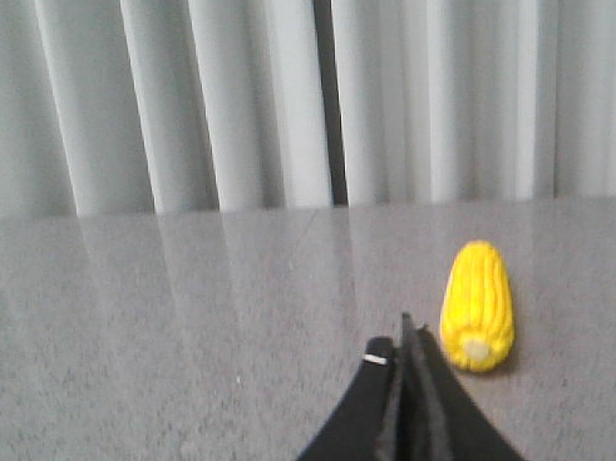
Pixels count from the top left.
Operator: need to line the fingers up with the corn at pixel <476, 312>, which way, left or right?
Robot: The corn at pixel <476, 312>? right.
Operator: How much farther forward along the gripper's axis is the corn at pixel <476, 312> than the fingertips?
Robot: Still 0.268 metres.
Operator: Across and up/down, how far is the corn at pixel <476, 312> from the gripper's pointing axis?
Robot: It's 0.051 metres to the right and 0.137 metres down.
